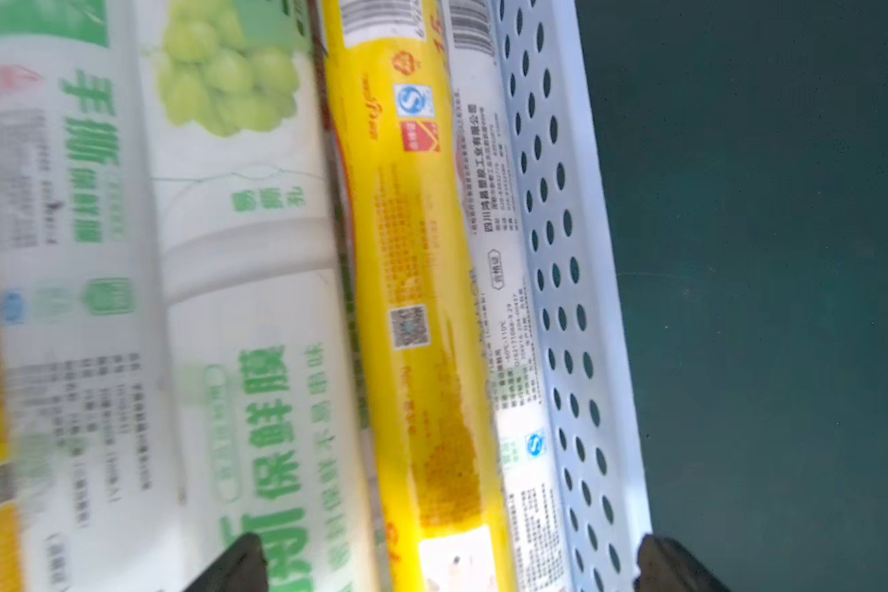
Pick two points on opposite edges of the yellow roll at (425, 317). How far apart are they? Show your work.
Actual size ~ 3.5 cm
Opposite edges: (359, 326), (475, 311)
Size in pixels = sqrt((475 - 359)**2 + (326 - 311)**2) = 117 px
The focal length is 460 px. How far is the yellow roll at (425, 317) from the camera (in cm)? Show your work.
Distance from the camera = focal length * actual size / size in pixels = 460 * 3.5 / 117 = 13.8 cm
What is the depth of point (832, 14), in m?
0.236
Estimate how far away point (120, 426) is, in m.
0.116
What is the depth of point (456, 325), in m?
0.134
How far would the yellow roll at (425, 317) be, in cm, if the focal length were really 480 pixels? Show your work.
Distance from the camera = focal length * actual size / size in pixels = 480 * 3.5 / 117 = 14.4 cm
